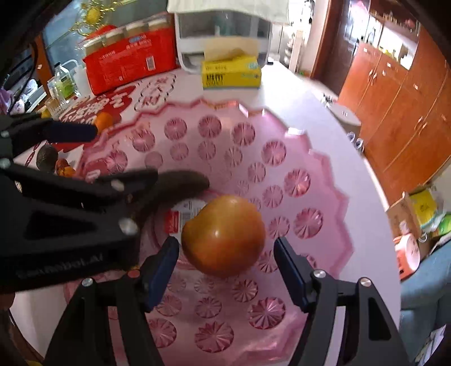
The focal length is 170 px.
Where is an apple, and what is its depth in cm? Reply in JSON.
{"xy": [224, 235], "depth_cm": 10.6}
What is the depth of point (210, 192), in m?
0.199
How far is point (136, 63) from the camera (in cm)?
34.3
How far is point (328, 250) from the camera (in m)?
0.113
